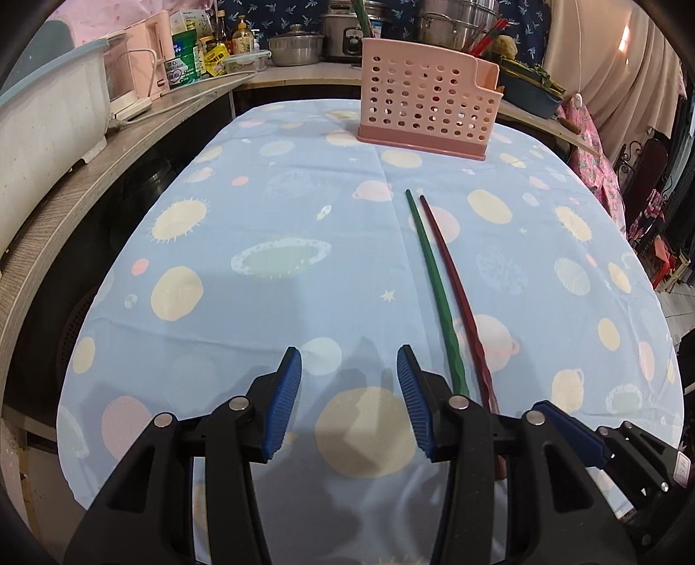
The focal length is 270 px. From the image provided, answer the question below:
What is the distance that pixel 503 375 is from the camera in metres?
0.141

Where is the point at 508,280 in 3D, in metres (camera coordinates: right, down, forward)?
(0.129, -0.001, 0.187)

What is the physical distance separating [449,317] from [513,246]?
11.3 centimetres

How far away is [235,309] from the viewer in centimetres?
16.5

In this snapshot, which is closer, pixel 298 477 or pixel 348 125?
pixel 298 477

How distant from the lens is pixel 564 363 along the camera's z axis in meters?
0.142

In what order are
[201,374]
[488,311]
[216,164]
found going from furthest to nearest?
[216,164]
[488,311]
[201,374]

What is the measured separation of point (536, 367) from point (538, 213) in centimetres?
19.6

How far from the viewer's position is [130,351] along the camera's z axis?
13.8cm

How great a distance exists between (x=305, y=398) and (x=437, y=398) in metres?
0.079

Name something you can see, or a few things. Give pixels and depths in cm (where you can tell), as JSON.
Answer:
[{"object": "green chopstick", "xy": [434, 283], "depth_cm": 18.1}, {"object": "wooden counter", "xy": [87, 173]}, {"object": "white tub", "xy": [44, 117]}, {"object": "blue patterned tablecloth", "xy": [269, 217], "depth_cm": 21.9}, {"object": "pink perforated utensil holder", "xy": [428, 115], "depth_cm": 27.7}, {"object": "dark red chopstick", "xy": [456, 283], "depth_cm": 18.1}]

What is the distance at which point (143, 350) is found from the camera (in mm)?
140

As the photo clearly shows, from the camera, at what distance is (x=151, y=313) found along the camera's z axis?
15.8 cm

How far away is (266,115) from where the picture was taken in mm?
396

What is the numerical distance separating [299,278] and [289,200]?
0.302ft

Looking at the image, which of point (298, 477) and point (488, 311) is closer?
point (298, 477)

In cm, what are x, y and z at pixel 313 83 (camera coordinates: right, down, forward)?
(-8.0, -46.1, 49.3)

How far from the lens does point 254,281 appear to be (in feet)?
0.585
